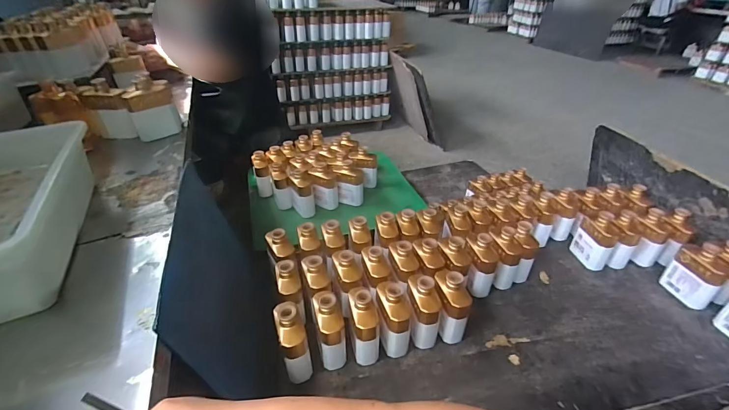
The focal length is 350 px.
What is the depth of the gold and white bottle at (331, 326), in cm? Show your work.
Opposite edges: (325, 290), (337, 369)
Actual span ≈ 17.9 cm
Apparent span = sqrt((337 - 325)^2 + (369 - 290)^2) = 80 px
Depth = focal length * actual span / apparent span = 350 * 17.9 / 80 = 78.3 cm
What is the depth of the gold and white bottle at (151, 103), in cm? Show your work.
Opposite edges: (140, 74), (161, 138)
Actual span ≈ 18.9 cm
Apparent span = sqrt((161 - 140)^2 + (138 - 74)^2) = 67 px
Depth = focal length * actual span / apparent span = 350 * 18.9 / 67 = 98.7 cm
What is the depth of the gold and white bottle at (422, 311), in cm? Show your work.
Opposite edges: (423, 274), (428, 348)
Actual span ≈ 17.5 cm
Apparent span = sqrt((428 - 423)^2 + (348 - 274)^2) = 74 px
Depth = focal length * actual span / apparent span = 350 * 17.5 / 74 = 82.8 cm
